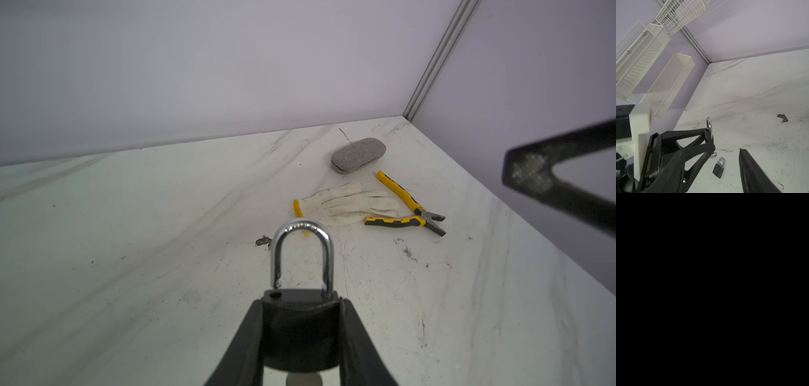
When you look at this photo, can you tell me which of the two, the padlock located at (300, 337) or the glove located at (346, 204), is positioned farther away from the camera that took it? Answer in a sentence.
The glove, it's more distant.

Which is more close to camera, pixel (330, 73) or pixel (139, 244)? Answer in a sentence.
Pixel (139, 244) sits closer.

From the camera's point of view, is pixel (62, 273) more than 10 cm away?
Yes

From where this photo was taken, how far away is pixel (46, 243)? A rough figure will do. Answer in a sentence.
It's 30 cm away.

